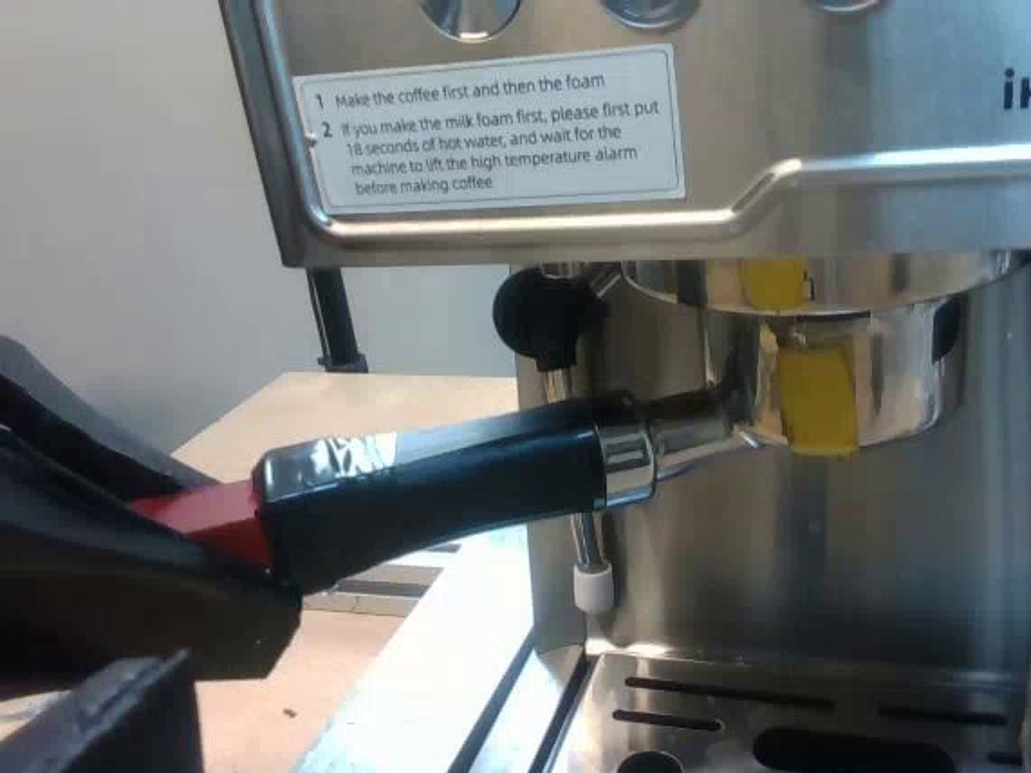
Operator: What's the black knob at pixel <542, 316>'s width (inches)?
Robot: 1.1 in.
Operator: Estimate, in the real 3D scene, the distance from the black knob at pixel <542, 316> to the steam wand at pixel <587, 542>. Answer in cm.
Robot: 7.7 cm.
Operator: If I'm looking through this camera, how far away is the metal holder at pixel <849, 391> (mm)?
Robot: 238 mm.
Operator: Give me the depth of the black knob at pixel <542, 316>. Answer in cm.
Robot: 31.8 cm.
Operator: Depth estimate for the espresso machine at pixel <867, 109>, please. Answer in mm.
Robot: 175 mm.
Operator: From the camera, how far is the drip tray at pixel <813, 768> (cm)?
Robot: 31.6 cm.
